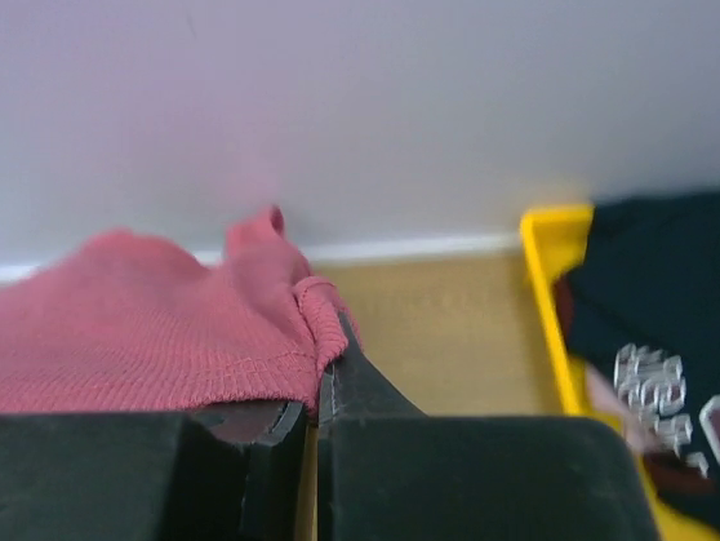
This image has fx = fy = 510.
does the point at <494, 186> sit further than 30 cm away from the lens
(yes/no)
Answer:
yes
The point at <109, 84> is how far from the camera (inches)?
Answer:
16.4 in
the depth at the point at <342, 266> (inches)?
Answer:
25.1 in
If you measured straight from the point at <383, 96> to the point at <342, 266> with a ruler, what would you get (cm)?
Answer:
25.0 cm
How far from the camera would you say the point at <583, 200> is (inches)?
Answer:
22.5 in
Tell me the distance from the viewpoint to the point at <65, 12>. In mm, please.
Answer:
361 mm
